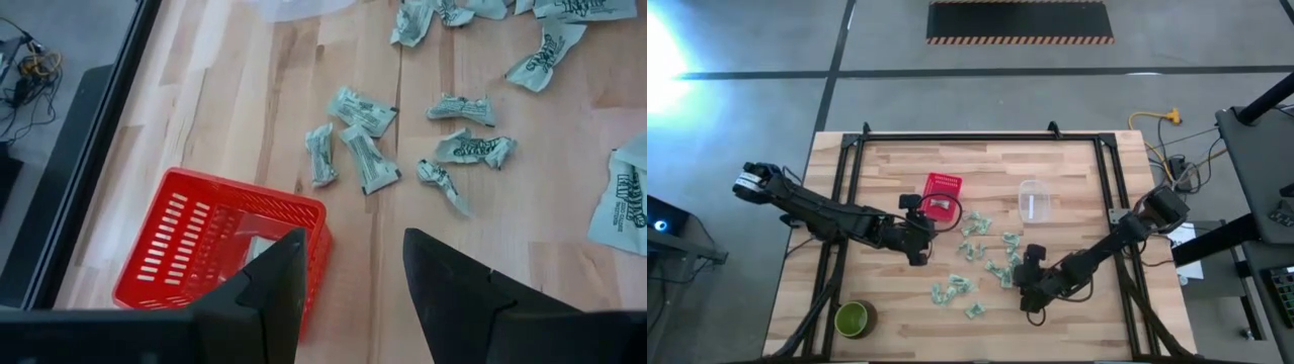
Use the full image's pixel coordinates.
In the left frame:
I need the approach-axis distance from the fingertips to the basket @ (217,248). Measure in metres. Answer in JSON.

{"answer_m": 0.157}

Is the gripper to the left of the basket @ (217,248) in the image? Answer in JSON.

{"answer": false}

